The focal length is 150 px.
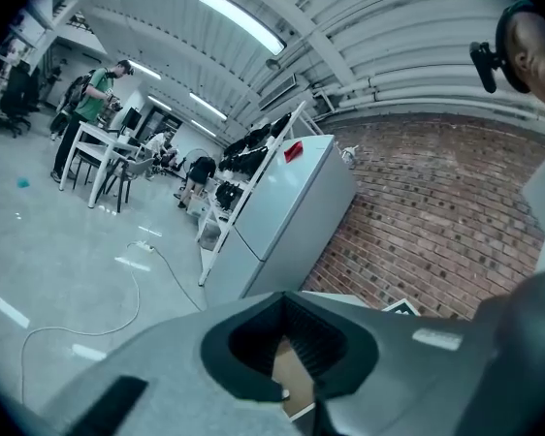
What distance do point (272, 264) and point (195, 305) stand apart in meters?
0.75

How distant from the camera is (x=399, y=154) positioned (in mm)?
945

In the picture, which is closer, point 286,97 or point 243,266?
point 243,266

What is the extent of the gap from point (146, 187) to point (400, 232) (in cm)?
412.8

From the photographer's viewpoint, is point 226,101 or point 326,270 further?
point 226,101

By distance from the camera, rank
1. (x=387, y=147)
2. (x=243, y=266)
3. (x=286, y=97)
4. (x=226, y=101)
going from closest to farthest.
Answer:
(x=243, y=266)
(x=387, y=147)
(x=286, y=97)
(x=226, y=101)

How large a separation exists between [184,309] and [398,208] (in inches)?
67.85

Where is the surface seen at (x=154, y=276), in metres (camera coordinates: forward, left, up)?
(0.989, 0.986, -0.484)

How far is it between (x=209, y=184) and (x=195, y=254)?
1.62m

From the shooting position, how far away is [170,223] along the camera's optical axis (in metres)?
2.00

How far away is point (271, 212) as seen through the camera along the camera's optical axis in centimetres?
89.5

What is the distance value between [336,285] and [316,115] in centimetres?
228.6

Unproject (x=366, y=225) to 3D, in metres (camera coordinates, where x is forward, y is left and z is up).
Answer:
(0.993, -0.711, -0.054)

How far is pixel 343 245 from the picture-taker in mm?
1070

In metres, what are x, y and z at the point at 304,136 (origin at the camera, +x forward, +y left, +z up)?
(1.374, -0.318, 0.847)

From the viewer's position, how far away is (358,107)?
50.23 inches

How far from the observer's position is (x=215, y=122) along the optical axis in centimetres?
393.5

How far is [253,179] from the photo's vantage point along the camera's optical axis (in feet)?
3.94

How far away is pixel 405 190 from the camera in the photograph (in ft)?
2.72

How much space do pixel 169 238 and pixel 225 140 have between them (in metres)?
3.77

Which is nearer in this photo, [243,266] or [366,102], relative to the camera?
[243,266]

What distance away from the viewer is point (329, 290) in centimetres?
100.2

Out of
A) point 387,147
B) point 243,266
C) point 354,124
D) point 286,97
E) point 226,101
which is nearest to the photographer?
point 243,266
